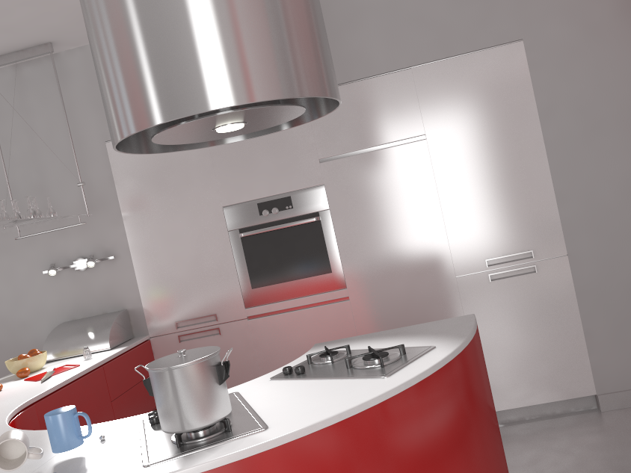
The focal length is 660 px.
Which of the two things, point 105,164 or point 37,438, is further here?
point 105,164

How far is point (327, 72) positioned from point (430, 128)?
6.41 feet

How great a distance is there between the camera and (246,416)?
68.2 inches

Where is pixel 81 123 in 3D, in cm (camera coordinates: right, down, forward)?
(-136, -66, 387)

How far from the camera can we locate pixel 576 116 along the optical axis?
3477mm

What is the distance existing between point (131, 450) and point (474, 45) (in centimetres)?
276

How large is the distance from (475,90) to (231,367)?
2.06 metres

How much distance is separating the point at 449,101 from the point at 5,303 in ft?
9.38

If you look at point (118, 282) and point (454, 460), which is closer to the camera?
point (454, 460)

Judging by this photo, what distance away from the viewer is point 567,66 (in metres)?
3.47

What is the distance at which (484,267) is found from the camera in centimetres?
360

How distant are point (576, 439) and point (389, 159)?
5.63ft

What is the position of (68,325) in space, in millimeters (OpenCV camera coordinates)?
(-1416, 510, 3819)

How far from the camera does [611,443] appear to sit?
123 inches

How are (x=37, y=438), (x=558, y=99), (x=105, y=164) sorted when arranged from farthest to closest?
(x=105, y=164) > (x=558, y=99) > (x=37, y=438)

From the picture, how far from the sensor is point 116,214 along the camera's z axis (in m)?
3.87

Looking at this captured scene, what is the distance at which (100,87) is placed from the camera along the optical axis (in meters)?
1.75

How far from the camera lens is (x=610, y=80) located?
3.44 m

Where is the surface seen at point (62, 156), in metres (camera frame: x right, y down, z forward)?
(-1.48, -0.47, 3.90)

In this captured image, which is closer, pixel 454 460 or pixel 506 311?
pixel 454 460

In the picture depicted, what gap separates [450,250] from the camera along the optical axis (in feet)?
11.9

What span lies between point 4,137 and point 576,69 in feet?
10.7

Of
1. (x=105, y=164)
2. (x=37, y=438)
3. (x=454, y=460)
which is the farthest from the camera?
(x=105, y=164)
